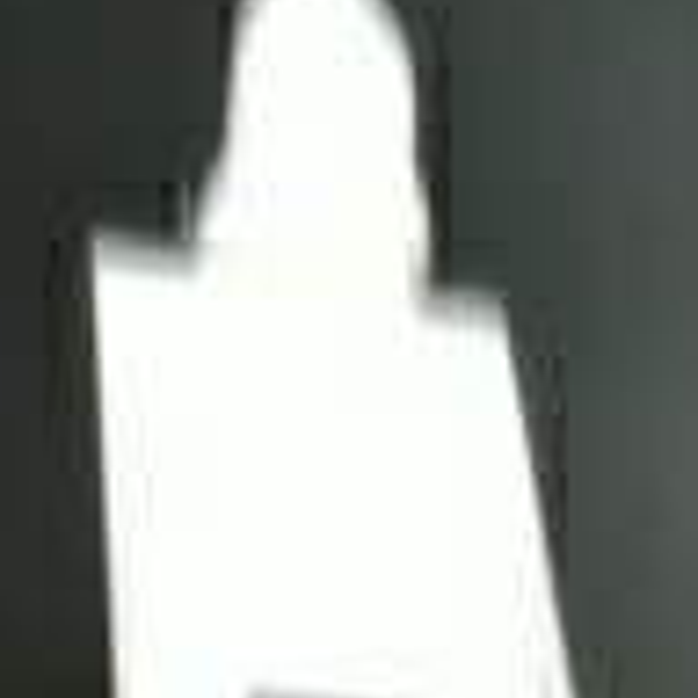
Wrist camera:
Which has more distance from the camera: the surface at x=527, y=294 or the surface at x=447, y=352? The surface at x=527, y=294.
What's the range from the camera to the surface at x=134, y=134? 148 mm.
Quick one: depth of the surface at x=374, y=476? 91 mm.
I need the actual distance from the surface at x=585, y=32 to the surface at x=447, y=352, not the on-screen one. 69 mm.
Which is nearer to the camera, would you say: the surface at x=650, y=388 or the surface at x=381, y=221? The surface at x=381, y=221.
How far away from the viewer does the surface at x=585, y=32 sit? 155 mm.
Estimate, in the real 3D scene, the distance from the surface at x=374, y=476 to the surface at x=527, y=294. 55 mm.
